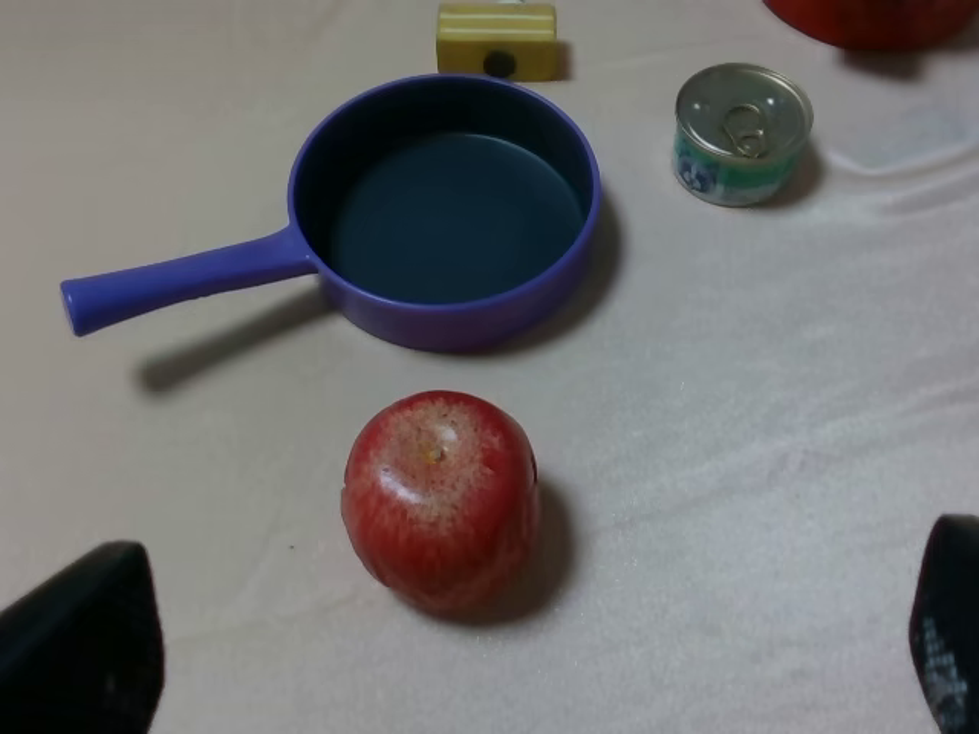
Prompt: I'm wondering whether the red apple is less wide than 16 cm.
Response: Yes.

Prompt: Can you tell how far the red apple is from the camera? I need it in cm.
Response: 32

